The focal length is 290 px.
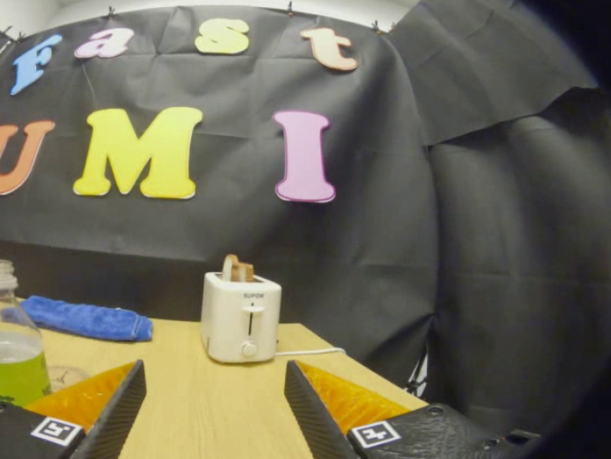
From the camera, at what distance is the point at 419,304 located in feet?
2.525

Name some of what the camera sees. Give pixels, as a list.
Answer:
- water bottle (4, 340)

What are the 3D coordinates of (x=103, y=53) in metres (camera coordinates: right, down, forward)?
(-0.680, -0.802, 0.661)

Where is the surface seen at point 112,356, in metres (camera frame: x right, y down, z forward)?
(-0.311, 0.251, 0.347)

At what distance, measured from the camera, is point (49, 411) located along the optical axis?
0.048 meters

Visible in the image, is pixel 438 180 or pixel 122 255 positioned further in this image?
pixel 438 180

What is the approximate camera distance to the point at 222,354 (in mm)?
429

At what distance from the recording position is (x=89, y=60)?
637 millimetres

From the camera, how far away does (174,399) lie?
272mm

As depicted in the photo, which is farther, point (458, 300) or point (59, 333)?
point (458, 300)

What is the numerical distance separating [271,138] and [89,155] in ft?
1.727

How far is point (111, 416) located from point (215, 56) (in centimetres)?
107.5

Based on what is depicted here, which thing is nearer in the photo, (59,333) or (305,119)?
(59,333)

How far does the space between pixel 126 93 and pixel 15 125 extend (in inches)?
18.16

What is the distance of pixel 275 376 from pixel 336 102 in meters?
0.842

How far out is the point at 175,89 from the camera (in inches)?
28.33

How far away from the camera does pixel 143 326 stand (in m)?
0.501

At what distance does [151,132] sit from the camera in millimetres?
663
